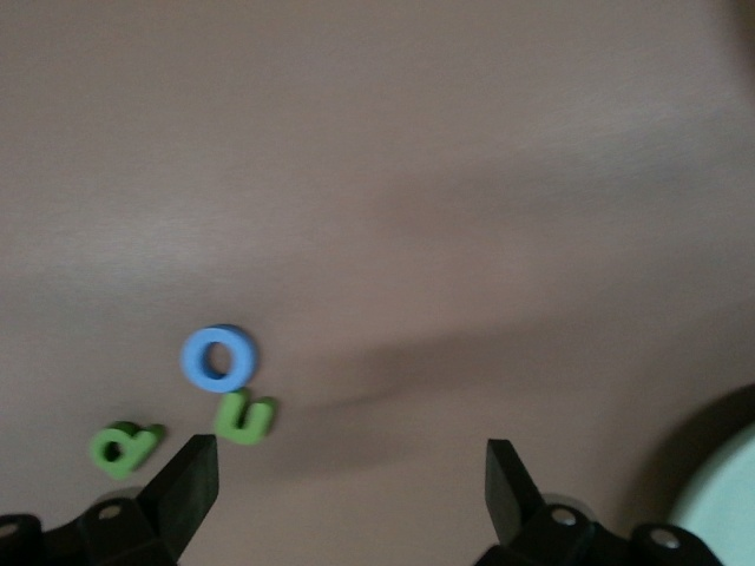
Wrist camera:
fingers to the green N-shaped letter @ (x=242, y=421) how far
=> 88 mm.
